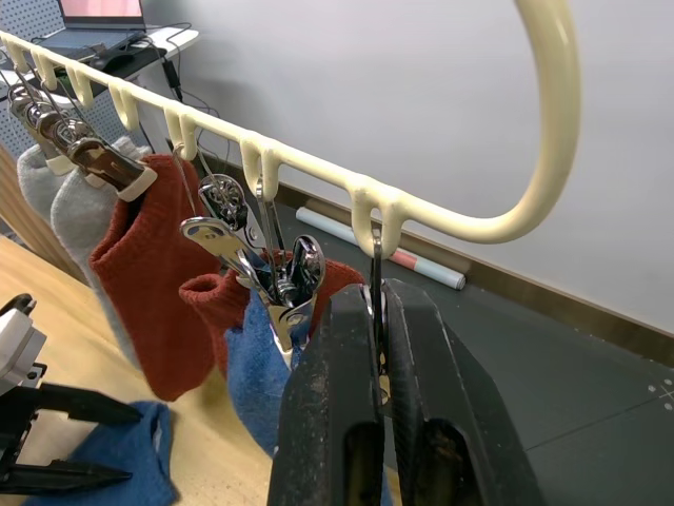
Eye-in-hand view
Operator: what's the gap in depth from the metal clip seen at (375, 263) to the point at (48, 281)
I need it in mm. Digits only.
Robot: 349
Operator: How much distance separates the camera from the point at (130, 281) (mm)? Digits only.
Robot: 222
Operator: For this image, is the camera closer to the point at (20, 16) or not, when compared with the point at (253, 279)? Write 1 for yes and 0 for no.
Robot: 0
Operator: For this image, is the point at (72, 323) less than 800 millimetres away from the camera? Write 1 for yes and 0 for no.
Robot: 1
Operator: How far does the camera sit from the point at (190, 406) (mm)? Digits only.
Robot: 331
Operator: How far does the camera sit from the point at (288, 269) (mm)? Digits only.
Robot: 139
